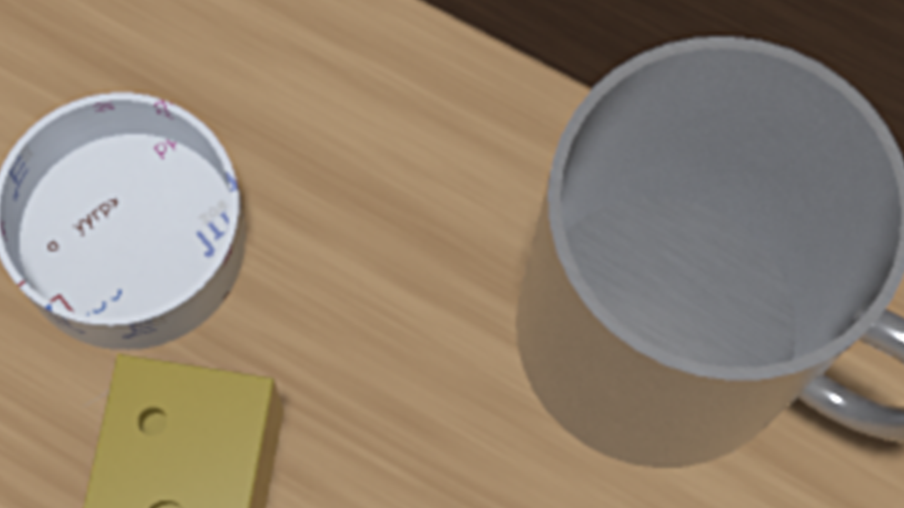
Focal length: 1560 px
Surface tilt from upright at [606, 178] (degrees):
0 deg
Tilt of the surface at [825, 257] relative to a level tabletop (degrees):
90 deg
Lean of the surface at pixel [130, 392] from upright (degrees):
90 deg
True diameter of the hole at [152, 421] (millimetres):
8 mm
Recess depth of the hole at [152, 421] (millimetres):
8 mm
